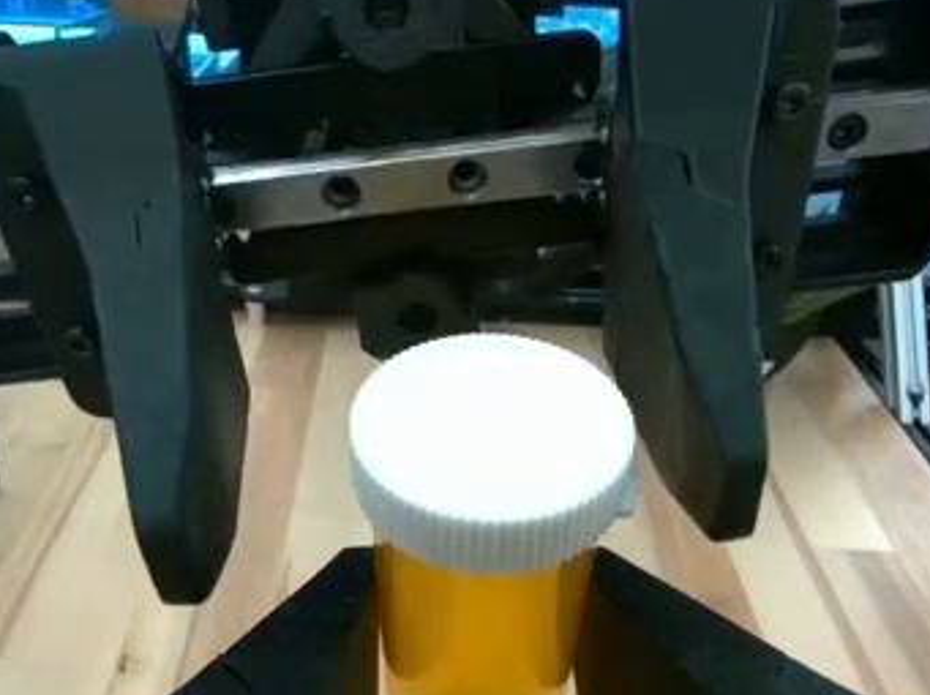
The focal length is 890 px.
Teleop here, how wide is the ribbed white cap at (495, 431) so I can set the jaws?
Just about 1.0 inches.

Estimate depth: the ribbed white cap at (495, 431).
I'd estimate 3.2 inches.

